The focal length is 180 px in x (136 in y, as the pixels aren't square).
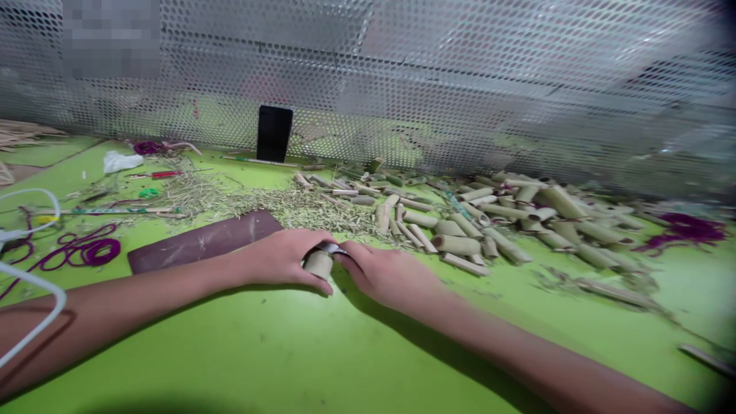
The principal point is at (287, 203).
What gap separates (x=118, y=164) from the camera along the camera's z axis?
0.376 metres

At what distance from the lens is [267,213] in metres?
0.346

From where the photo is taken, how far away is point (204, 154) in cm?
48.1

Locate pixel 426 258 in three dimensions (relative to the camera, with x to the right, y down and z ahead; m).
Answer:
(0.235, 0.123, 0.310)

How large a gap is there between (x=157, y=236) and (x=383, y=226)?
15.34 inches

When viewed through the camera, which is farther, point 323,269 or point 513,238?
point 513,238

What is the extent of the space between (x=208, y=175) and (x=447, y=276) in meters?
0.511

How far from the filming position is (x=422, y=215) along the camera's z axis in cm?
36.3

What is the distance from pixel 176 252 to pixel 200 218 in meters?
0.082

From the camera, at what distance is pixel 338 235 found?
0.326 metres

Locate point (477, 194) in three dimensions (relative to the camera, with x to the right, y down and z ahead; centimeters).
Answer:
(44.1, -2.9, 42.7)

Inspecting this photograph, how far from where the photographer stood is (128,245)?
0.877ft

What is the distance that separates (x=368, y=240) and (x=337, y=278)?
11.0cm

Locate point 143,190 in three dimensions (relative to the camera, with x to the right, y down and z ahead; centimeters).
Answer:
(-27.0, -3.3, 34.1)

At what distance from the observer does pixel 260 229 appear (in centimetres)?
31.6

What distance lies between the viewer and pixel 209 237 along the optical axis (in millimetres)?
294

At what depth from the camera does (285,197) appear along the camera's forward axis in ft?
1.242

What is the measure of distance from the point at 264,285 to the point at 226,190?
10.12 inches

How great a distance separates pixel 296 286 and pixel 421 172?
53.4 centimetres
